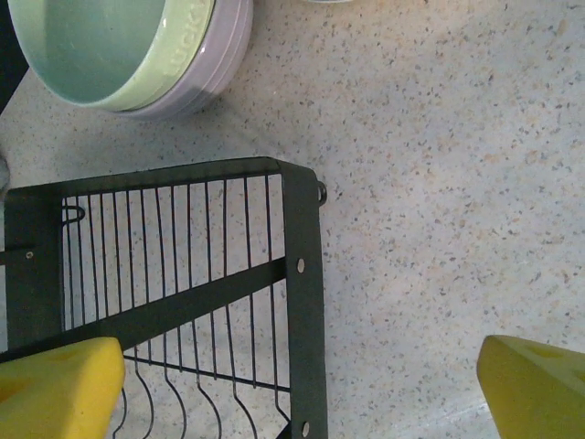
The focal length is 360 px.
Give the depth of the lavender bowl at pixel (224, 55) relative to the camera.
around 9.0 in

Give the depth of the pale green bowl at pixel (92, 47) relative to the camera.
around 10.6 in

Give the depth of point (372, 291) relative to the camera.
around 9.5 in

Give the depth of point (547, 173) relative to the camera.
around 7.6 in

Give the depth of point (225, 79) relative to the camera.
around 9.8 in

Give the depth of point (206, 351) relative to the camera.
around 12.1 in

